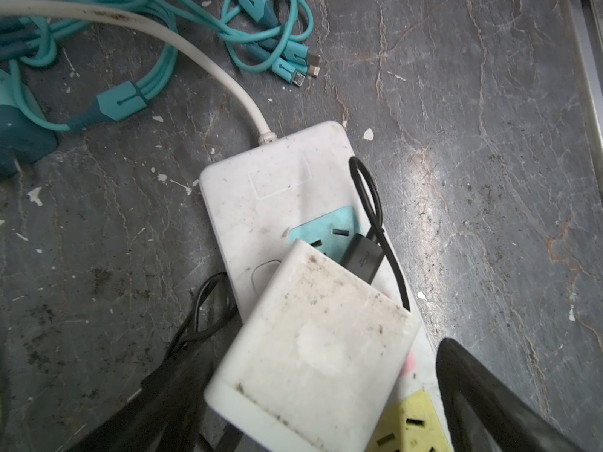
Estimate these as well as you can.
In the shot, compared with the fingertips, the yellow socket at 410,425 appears lower.
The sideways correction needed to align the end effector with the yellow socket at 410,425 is 3.7 centimeters right.
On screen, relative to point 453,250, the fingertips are lower.
